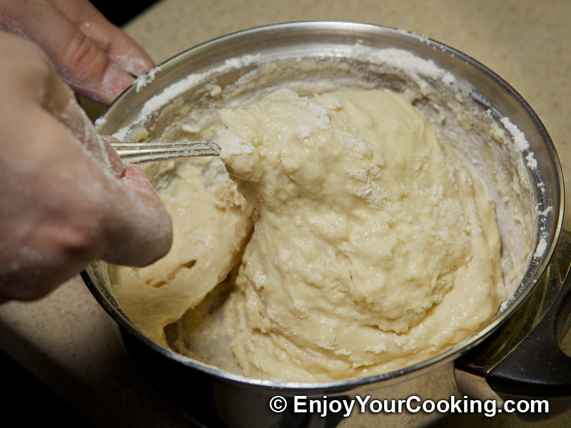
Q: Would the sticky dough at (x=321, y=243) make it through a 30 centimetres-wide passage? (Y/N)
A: Y.
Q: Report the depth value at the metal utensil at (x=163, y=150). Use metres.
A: Somewhere near 0.329 metres.
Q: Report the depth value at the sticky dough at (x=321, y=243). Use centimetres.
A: The depth is 36.2 centimetres.
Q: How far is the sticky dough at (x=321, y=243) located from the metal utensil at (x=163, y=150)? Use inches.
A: That's roughly 3.4 inches.
